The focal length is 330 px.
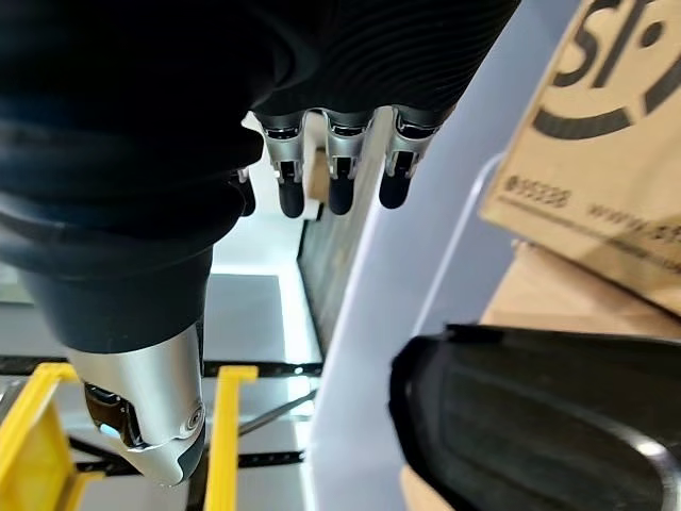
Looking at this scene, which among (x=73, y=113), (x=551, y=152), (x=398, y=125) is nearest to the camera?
(x=73, y=113)

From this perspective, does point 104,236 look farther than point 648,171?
No

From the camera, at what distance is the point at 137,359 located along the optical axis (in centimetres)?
6.9

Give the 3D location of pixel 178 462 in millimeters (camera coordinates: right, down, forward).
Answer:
(-37, 49, 86)

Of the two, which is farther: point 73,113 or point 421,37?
point 421,37

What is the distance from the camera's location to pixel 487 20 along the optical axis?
0.223 feet

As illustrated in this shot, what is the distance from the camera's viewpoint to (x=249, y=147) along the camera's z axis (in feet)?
0.199

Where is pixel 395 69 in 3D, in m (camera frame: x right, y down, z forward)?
(0.016, -0.046, 0.077)

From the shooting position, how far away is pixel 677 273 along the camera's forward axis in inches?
5.26

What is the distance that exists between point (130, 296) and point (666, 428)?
0.713ft

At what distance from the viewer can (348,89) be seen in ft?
0.271

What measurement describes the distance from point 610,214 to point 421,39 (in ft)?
0.477

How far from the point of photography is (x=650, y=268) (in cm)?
14.2

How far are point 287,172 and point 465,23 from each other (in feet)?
0.365

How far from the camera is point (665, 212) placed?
138mm

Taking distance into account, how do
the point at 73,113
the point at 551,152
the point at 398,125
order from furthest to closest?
1. the point at 551,152
2. the point at 398,125
3. the point at 73,113

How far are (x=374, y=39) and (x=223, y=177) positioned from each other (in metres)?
0.042

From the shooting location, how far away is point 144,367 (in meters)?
0.071

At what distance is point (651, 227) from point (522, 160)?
0.075 meters

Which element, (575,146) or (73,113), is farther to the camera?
(575,146)

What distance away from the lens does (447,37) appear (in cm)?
7.0

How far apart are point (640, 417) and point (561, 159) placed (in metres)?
0.132

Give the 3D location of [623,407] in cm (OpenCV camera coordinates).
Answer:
(14.5, 6.6, 16.2)
